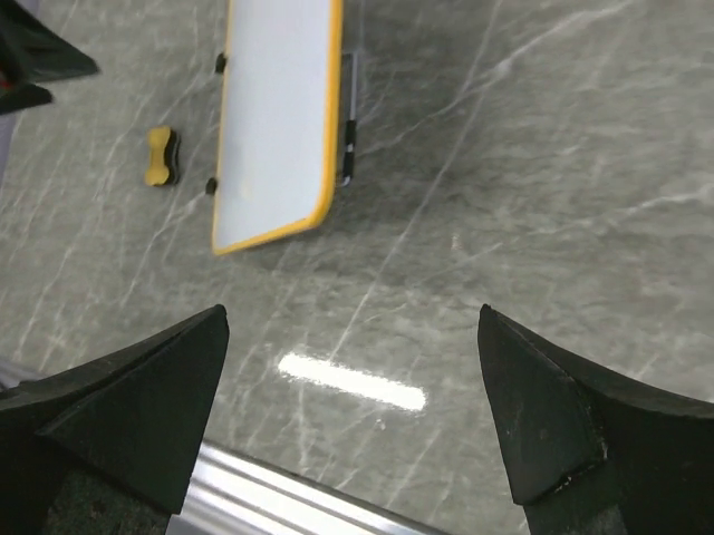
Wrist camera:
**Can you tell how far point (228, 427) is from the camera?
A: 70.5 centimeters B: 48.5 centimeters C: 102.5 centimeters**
B

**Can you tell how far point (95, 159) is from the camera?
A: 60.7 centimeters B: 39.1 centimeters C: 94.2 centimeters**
A

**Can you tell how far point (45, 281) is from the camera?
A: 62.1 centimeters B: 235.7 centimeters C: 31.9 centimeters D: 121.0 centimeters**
A

